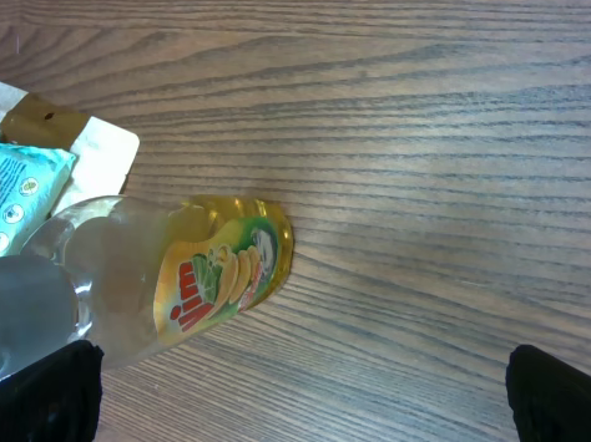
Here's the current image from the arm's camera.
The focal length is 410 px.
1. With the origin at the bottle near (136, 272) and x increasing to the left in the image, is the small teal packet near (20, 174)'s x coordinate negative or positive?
Positive.
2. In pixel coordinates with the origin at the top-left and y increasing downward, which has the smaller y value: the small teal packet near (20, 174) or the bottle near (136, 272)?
The small teal packet.
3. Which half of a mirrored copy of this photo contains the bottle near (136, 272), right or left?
Right.
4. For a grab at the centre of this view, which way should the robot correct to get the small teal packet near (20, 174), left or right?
Left.
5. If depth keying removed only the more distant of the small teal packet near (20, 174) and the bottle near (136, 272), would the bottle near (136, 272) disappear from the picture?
No.
